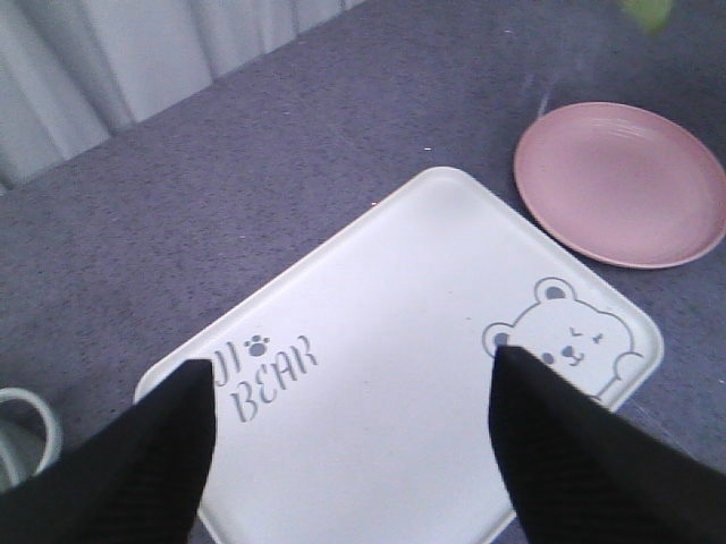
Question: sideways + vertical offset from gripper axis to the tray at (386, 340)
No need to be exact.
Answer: Right: 4 cm, down: 17 cm.

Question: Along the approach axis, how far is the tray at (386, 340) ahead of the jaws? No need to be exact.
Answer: About 31 cm.

